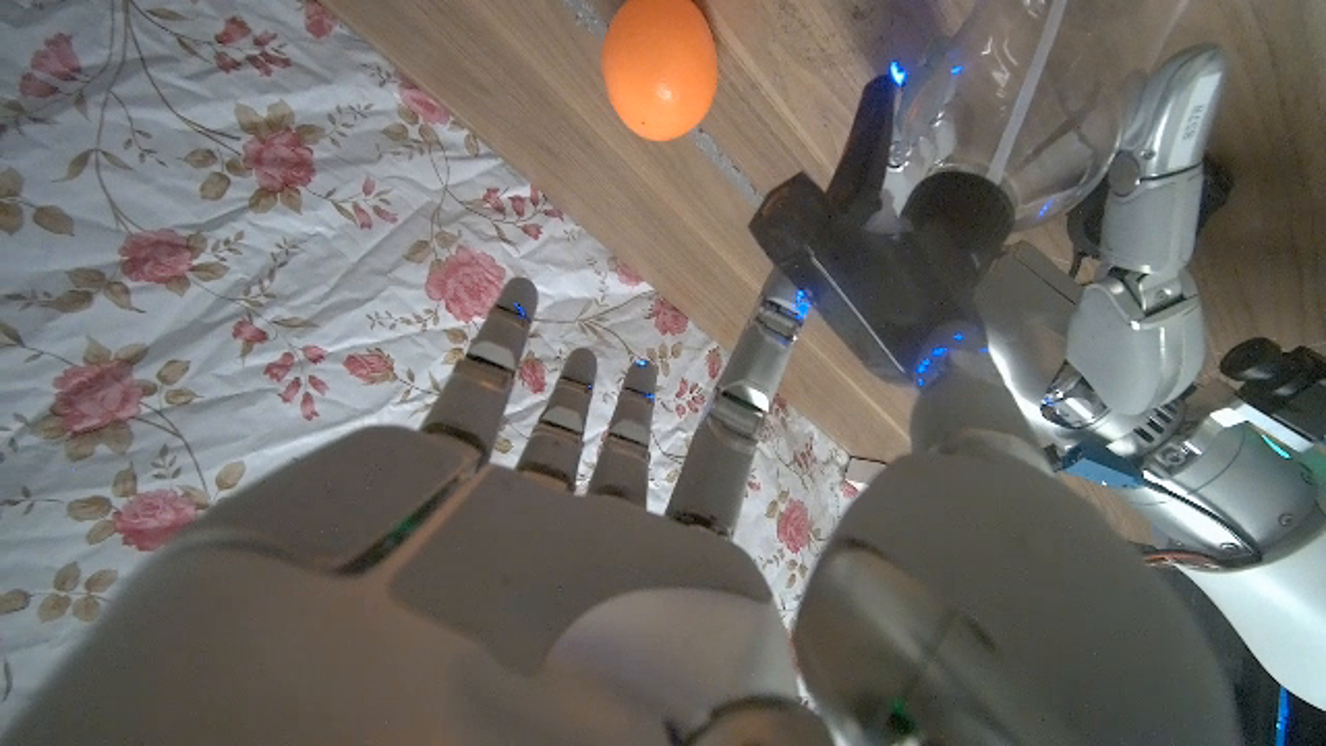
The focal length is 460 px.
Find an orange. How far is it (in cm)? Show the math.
Location: (659, 59)
Edges: (603, 70), (715, 70)
Span in the image = 715 − 603 = 112 px
Real span ≈ 6.8 cm
Depth = focal length × real span / span in the image = 460 × 6.8 / 112 = 27.9 cm
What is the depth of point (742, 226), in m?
0.453
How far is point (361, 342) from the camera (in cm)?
47.1
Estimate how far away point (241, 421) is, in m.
0.421
